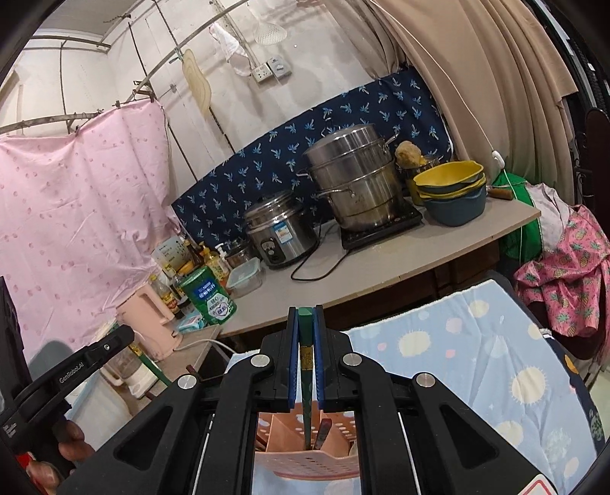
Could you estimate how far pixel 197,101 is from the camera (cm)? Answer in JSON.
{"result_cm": 85.3}
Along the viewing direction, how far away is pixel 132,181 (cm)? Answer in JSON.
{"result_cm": 88.5}
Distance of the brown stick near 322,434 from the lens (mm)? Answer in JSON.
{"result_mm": 140}
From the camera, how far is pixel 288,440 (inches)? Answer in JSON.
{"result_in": 9.3}
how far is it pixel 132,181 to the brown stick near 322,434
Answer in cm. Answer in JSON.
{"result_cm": 124.7}
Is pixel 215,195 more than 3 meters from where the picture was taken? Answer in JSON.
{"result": false}
